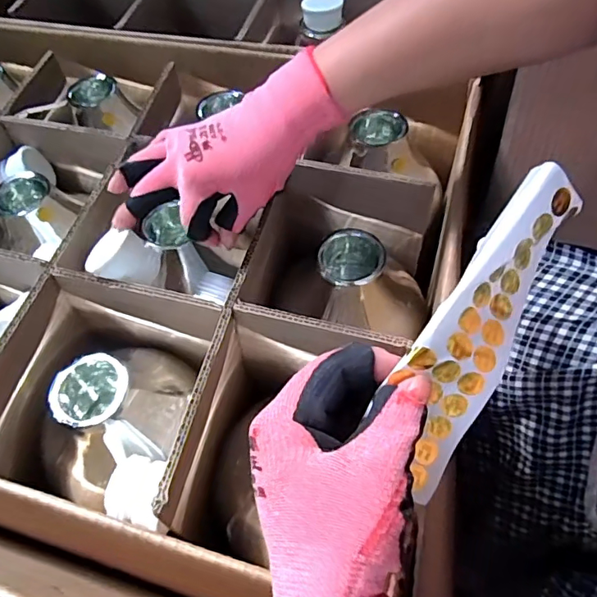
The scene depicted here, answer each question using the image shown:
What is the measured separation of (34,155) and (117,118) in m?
0.089

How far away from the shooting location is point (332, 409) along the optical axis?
21.1cm

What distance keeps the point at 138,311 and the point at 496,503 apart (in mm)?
328

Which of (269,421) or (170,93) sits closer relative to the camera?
(269,421)

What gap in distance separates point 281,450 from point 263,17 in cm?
59.2

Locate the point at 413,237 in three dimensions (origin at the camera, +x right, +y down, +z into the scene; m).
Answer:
(0.101, -0.054, 0.442)

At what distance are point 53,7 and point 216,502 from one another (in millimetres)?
682

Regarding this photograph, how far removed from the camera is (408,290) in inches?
16.85

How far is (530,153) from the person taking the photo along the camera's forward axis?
47.8 centimetres

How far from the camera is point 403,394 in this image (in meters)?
0.214

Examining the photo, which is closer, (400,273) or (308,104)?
(308,104)

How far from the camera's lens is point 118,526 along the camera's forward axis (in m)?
0.264

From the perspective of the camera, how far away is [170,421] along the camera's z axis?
0.372 m

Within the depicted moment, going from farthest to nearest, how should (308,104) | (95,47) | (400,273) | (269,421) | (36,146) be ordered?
(95,47) → (36,146) → (400,273) → (308,104) → (269,421)

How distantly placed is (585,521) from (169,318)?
0.331 metres

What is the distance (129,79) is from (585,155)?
484 millimetres

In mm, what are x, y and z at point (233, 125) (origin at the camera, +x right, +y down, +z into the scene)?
(-42, -110, 314)

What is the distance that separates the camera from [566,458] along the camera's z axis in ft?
1.191

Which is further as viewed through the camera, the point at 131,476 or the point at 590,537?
the point at 590,537

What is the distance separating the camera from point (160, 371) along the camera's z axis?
391 mm

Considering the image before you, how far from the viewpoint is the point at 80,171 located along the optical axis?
19.51 inches

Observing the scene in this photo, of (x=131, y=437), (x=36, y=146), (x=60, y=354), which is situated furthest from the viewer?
(x=36, y=146)

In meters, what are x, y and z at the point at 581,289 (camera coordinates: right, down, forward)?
(0.194, -0.007, 0.350)
